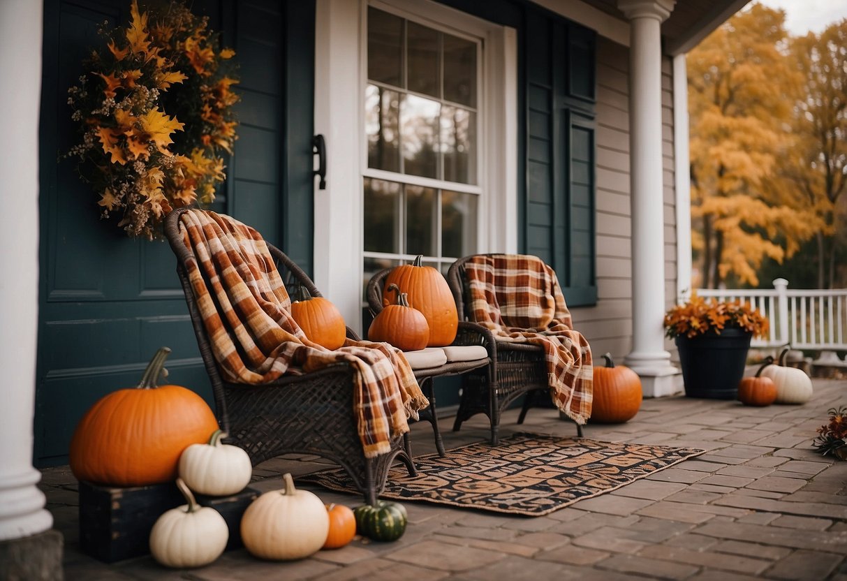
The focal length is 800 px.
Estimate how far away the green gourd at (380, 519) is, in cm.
213.1
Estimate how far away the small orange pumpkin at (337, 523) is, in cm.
208.4
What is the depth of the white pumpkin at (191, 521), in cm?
193.6
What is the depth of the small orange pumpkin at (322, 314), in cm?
282.4
